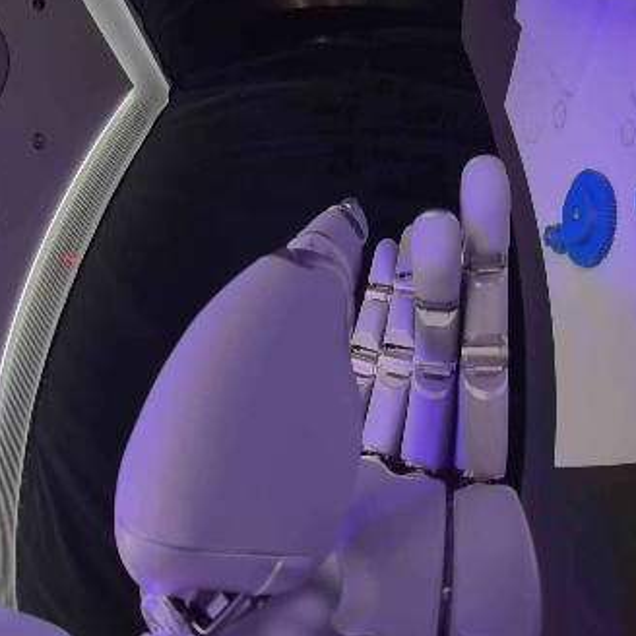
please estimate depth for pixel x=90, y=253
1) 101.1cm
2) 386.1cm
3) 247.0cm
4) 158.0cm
1
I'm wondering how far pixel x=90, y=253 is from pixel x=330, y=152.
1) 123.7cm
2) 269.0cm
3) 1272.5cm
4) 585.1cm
1
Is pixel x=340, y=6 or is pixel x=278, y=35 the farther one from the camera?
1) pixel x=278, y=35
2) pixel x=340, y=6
1
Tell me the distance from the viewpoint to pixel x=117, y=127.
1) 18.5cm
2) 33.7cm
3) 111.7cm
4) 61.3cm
3
